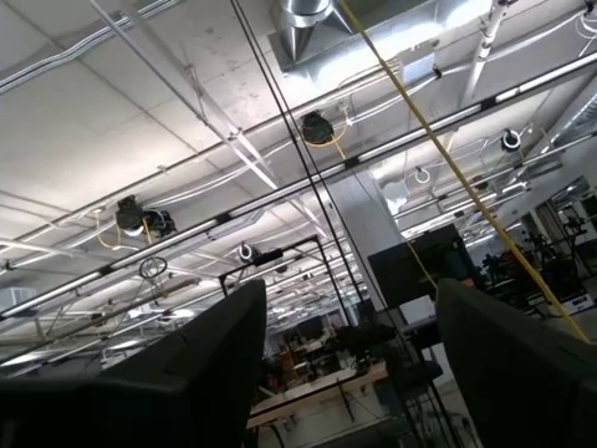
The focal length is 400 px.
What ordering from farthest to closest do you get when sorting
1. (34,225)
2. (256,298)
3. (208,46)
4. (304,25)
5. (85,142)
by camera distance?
(34,225), (85,142), (208,46), (304,25), (256,298)

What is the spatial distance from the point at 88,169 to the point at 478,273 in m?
3.155

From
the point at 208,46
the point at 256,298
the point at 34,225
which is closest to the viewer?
the point at 256,298

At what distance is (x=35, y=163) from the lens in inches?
124.98

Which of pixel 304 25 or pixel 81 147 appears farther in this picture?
pixel 81 147

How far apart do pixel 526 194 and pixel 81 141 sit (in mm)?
5461

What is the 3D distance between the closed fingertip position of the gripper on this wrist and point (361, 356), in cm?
280.6

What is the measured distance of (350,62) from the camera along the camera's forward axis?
277.3 centimetres

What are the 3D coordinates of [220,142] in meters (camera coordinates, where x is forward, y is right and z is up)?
(3.765, -0.719, 0.758)

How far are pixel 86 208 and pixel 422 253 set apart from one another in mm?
3163

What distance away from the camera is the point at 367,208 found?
3.771 m

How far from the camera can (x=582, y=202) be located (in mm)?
5339

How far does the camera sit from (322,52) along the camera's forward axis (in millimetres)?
2608

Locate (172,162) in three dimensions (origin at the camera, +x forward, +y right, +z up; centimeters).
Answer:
(378.7, -117.5, 57.4)

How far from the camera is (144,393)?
42mm

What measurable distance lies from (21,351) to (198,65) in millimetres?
4601

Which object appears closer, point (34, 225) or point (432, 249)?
point (432, 249)

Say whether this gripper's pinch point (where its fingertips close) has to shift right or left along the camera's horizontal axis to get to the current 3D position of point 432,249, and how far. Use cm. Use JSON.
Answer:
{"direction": "right", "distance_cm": 83.5}

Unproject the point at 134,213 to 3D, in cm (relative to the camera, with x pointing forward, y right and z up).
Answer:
(412.0, -165.6, 10.6)

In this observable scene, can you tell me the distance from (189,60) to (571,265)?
5130 mm

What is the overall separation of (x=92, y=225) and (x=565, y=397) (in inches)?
185.80

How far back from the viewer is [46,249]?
4.141 m

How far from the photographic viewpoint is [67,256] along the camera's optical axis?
4565 millimetres

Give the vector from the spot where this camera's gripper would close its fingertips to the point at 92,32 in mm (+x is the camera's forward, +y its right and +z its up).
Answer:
(2229, -1198, 1118)

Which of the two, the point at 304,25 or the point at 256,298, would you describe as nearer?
the point at 256,298

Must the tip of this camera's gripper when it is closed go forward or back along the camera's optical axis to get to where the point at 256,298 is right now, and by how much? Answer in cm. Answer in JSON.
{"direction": "back", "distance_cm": 1.9}

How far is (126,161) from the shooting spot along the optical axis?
139.07 inches
